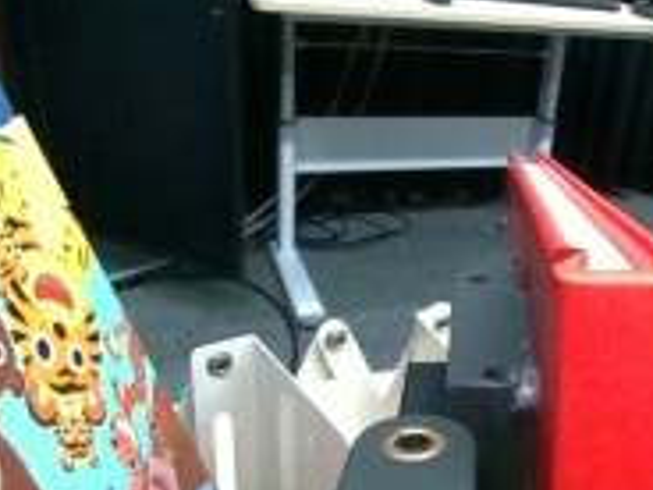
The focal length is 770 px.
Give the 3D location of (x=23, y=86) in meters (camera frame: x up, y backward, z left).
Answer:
(0.364, -1.981, 0.682)

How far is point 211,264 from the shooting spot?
1923 millimetres

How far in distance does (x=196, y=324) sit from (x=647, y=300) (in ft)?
6.270

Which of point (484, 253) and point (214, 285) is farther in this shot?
point (484, 253)

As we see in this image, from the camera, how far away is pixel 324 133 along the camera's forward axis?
2.121 metres

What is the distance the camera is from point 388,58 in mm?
2332

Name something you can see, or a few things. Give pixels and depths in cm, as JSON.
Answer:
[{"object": "red book", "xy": [622, 431], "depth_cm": 6.2}]

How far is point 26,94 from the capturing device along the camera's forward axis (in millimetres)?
1991

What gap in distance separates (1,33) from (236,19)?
566 mm

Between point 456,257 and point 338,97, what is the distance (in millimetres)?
584

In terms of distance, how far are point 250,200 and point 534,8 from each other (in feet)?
3.433

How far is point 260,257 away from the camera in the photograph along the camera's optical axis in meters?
2.285

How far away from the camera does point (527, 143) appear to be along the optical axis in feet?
7.726

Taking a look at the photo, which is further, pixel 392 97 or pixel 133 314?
pixel 392 97

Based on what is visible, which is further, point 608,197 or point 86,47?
point 608,197

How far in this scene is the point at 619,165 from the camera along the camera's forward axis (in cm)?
273.1

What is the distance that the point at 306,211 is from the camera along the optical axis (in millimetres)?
2567

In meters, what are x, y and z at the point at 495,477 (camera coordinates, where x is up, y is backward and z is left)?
(-0.024, -0.077, -0.017)
